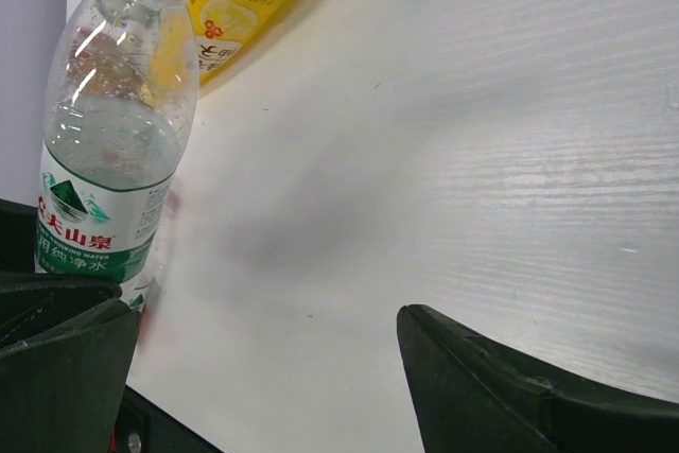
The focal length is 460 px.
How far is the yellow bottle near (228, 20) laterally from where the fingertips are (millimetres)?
Left 32 millimetres.
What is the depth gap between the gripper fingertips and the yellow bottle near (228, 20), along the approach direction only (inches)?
11 inches.
